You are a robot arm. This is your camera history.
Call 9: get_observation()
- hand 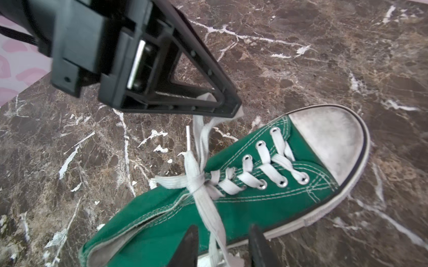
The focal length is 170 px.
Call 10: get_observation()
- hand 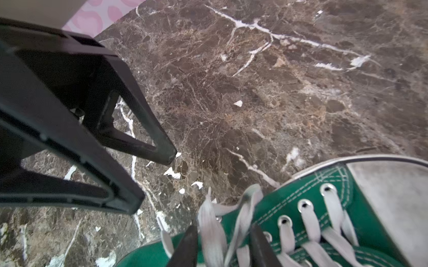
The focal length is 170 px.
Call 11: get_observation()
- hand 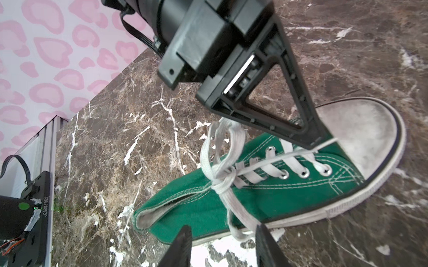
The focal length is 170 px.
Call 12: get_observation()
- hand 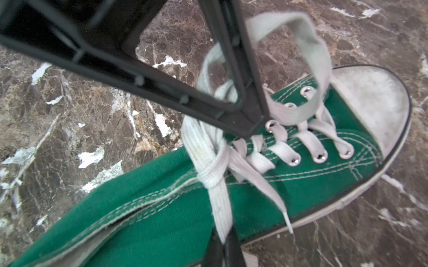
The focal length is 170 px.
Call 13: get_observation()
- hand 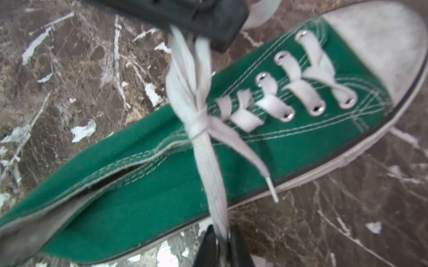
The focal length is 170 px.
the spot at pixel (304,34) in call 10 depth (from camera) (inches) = 9.0
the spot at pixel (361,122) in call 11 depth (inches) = 5.5
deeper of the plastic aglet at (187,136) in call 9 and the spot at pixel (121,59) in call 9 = plastic aglet at (187,136) in call 9
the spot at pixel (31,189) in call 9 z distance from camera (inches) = 10.4
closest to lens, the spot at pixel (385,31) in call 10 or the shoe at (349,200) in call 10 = shoe at (349,200) in call 10
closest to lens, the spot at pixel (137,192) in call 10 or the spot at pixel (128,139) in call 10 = spot at pixel (137,192) in call 10
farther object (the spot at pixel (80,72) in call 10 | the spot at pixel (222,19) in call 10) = spot at pixel (222,19) in call 10
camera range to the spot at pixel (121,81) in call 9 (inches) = 4.1
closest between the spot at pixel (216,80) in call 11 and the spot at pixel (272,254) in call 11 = spot at pixel (272,254) in call 11
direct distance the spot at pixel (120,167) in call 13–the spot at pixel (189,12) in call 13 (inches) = 3.4
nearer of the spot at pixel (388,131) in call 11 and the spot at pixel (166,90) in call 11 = spot at pixel (388,131) in call 11
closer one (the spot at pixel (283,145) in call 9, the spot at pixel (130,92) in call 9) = spot at pixel (130,92) in call 9
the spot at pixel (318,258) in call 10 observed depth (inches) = 3.8
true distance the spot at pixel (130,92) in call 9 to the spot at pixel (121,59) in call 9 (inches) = 0.7
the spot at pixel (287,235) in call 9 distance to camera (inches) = 6.0
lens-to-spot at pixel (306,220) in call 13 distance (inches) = 4.3
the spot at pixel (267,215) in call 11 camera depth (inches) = 5.9
